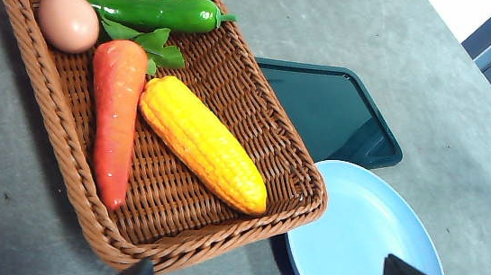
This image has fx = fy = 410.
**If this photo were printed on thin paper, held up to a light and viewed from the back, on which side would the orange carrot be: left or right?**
Right

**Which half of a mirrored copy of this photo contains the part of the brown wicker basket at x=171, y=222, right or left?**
Right

